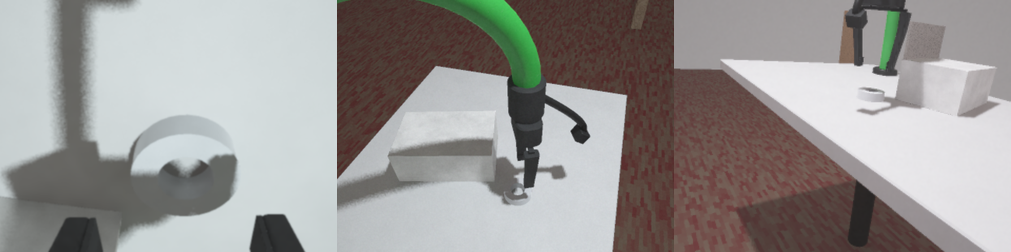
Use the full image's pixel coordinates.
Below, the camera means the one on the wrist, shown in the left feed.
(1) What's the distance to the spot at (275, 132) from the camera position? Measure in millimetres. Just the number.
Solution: 177
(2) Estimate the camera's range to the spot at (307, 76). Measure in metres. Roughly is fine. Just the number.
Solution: 0.16
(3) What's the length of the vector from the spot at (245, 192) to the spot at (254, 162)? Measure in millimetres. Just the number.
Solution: 26
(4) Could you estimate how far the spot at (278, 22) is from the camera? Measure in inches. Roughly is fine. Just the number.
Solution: 6
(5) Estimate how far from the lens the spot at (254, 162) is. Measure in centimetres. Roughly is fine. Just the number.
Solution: 19
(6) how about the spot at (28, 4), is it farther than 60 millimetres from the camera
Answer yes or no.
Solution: Yes
